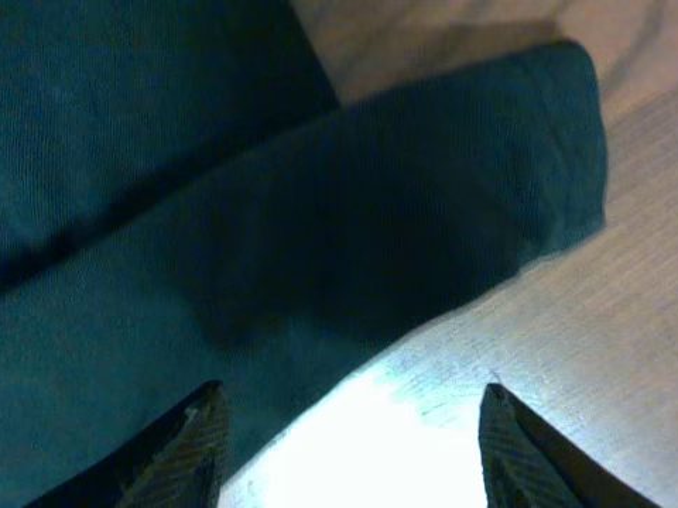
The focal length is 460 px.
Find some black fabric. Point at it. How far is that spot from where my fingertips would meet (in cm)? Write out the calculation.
Where the fingertips would meet: at (353, 420), depth ≈ 9.5 cm
Black fabric: at (332, 237), depth ≈ 13.6 cm
Forward = object depth - fingertip depth = 13.6 - 9.5 = 4.1 cm
Right of the fingertips ≈ -0.6 cm
Down from the fingertips ≈ -3.9 cm
Distance = √(forward² + right² + down²) = √(4.1² + (-0.6)² + (-3.9)²) = 5.7 cm
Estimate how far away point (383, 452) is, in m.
0.153
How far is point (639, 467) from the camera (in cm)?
15.1
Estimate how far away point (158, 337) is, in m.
0.140
